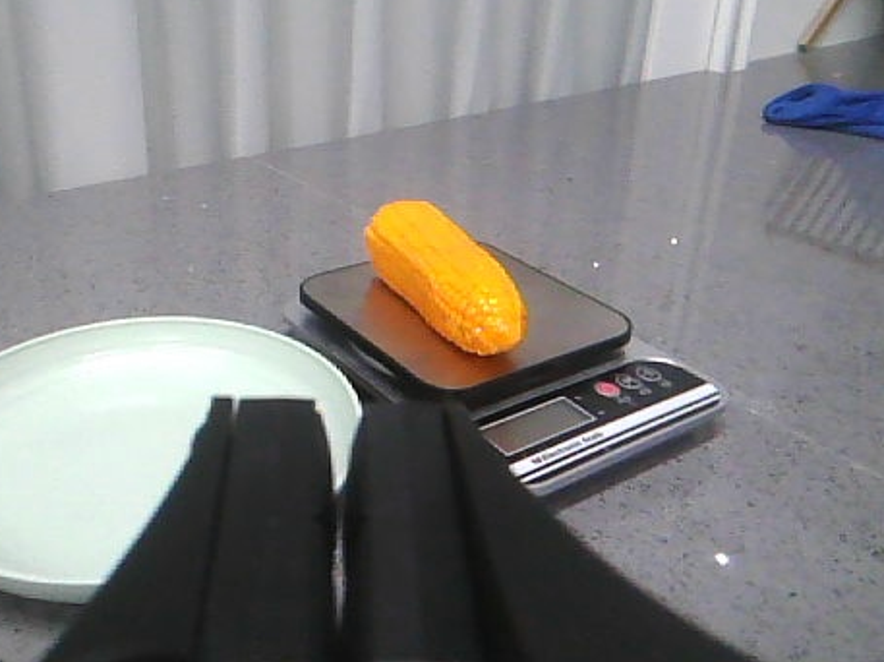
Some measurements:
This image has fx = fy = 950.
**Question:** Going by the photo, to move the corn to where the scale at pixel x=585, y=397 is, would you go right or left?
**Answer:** right

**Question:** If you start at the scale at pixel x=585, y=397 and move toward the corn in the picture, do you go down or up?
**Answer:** up

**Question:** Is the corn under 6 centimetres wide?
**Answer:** yes

